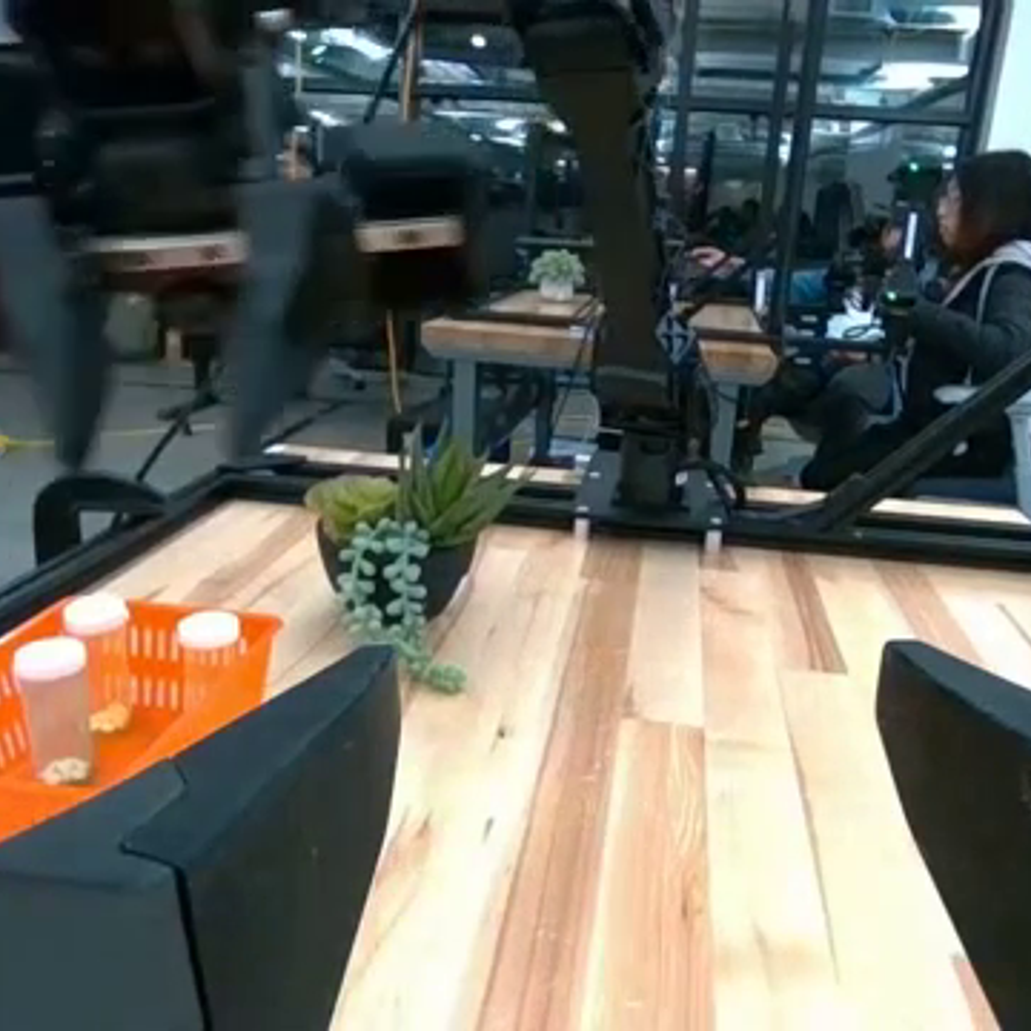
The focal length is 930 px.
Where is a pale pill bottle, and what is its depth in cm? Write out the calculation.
Position in the image: (52, 660)
Edge pixels: (45, 638), (65, 757)
Size in the image = sqrt((65 - 45)^2 + (757 - 638)^2) = 121 px
Physical size: about 5.4 cm
Distance from the camera = focal length * physical size / size in the image = 930 * 5.4 / 121 = 41.5 cm
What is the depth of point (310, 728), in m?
0.08
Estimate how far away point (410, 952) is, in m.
0.33
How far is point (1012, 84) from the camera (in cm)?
338.7
